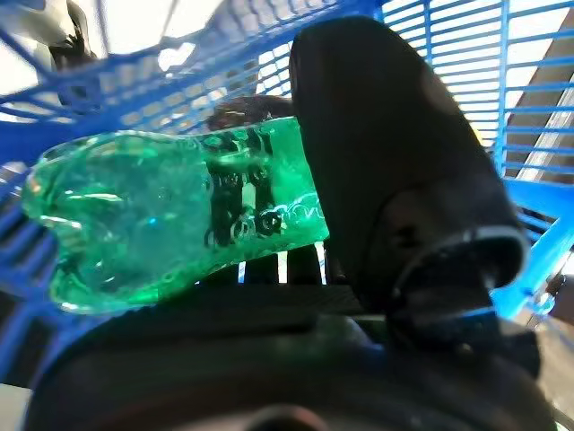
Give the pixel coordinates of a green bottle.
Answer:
(171, 211)

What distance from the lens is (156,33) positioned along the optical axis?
1.637ft
